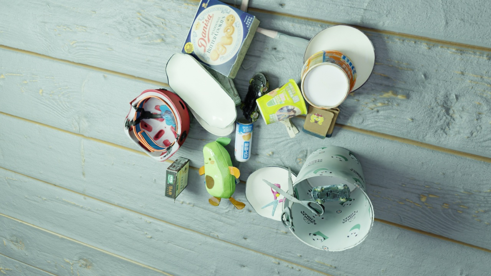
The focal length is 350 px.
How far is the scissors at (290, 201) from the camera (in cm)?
90.6
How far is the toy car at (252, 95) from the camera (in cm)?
107.8
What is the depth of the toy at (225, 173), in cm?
116.8
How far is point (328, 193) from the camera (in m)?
0.83
